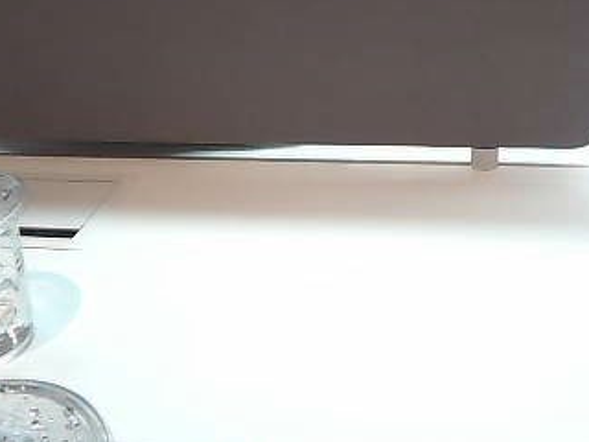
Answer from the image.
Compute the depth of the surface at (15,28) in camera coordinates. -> I'd say 0.739 m.
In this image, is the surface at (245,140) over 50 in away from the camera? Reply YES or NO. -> NO
